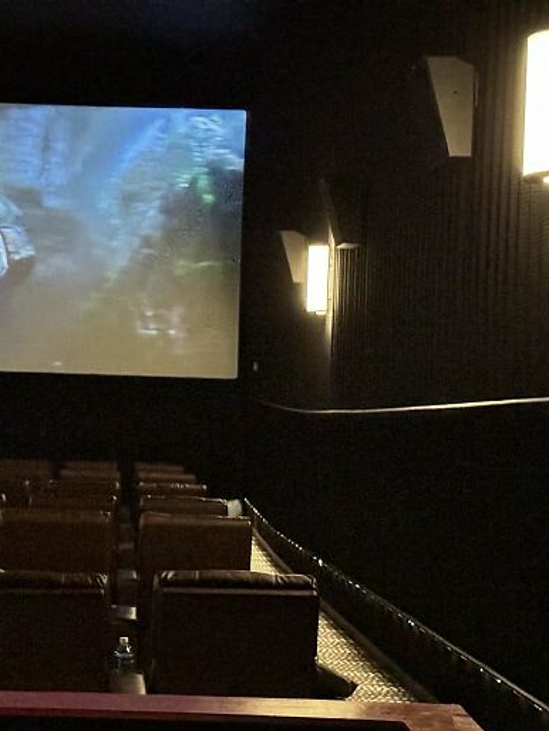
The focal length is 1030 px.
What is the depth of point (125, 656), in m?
3.534
